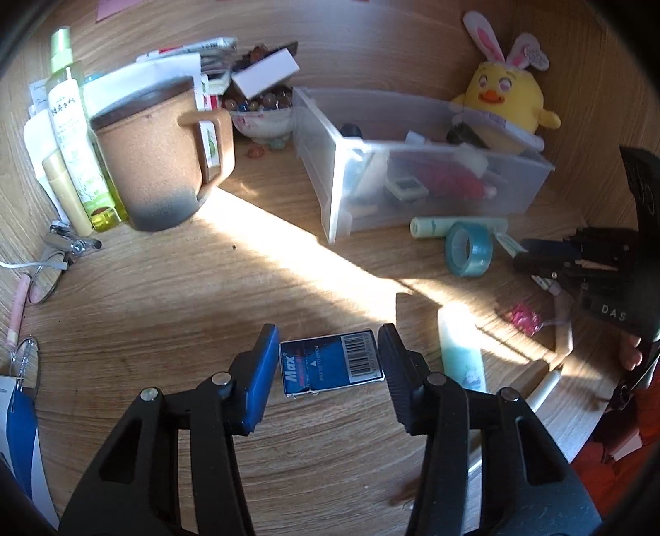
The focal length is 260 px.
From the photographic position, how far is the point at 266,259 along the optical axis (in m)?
0.173

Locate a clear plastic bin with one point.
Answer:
(330, 197)

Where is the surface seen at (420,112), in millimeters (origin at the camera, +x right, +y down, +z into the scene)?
(116, -199, 267)

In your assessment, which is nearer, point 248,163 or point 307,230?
point 307,230

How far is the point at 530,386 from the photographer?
0.117 m

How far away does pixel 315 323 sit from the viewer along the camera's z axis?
5.70 inches

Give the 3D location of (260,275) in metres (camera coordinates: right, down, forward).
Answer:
(-0.046, 0.005, 0.163)

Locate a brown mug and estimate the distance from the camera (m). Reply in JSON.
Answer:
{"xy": [156, 156], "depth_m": 0.133}

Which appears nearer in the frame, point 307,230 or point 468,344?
point 468,344

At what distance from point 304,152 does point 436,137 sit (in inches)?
7.91

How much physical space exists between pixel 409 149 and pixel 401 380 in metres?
0.129

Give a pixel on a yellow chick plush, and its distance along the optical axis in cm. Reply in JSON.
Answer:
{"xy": [508, 95], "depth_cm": 25.2}

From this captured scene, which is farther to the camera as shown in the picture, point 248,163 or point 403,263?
point 248,163

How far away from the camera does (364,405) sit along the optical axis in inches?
4.56

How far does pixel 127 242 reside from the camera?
17.5cm

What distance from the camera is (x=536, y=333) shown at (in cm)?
14.2

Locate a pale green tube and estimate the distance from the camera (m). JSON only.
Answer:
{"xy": [429, 227], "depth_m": 0.186}

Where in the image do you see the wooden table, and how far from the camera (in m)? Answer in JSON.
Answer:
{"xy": [164, 288], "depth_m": 0.150}

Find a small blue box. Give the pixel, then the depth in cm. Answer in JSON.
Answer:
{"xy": [332, 368], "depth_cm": 10.4}

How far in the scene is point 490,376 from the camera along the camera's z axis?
0.407 ft

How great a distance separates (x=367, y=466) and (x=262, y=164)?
280 mm

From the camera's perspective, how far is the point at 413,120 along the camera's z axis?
0.276 metres

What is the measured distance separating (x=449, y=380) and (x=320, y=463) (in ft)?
0.246
